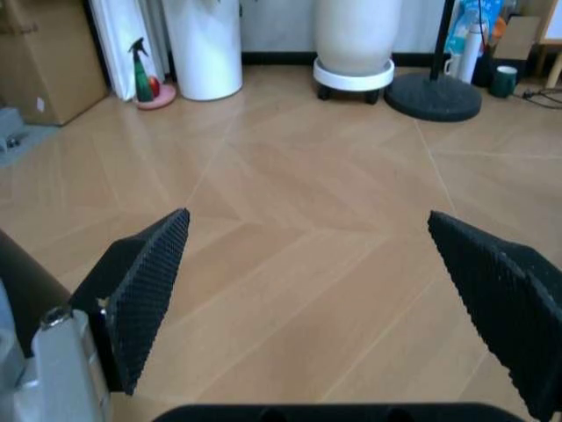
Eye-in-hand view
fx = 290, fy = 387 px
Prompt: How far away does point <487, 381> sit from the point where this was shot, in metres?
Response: 0.525

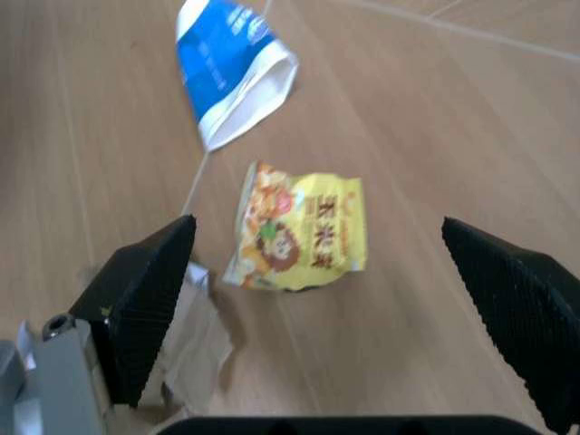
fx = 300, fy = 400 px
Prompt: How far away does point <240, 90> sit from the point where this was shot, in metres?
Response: 0.294

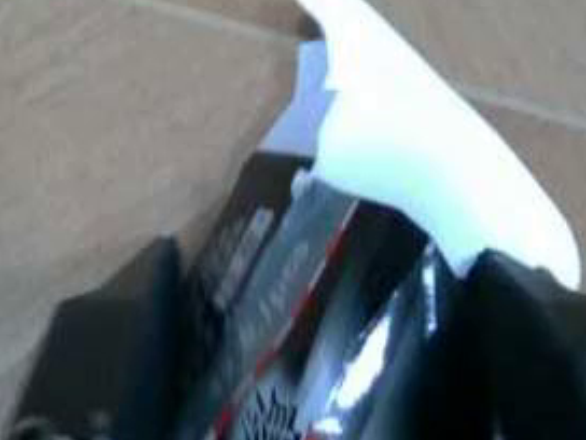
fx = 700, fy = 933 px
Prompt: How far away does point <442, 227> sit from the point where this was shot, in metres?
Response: 0.133

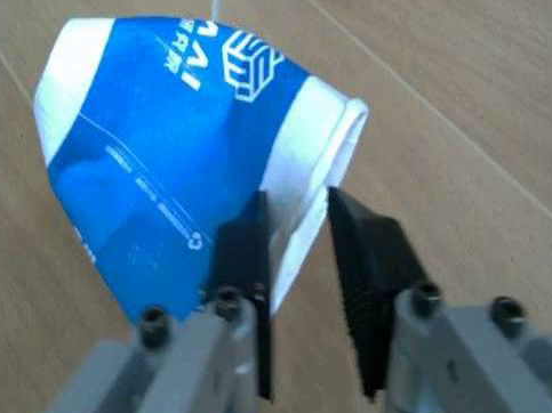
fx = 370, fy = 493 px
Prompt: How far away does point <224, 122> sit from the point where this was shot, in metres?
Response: 0.142

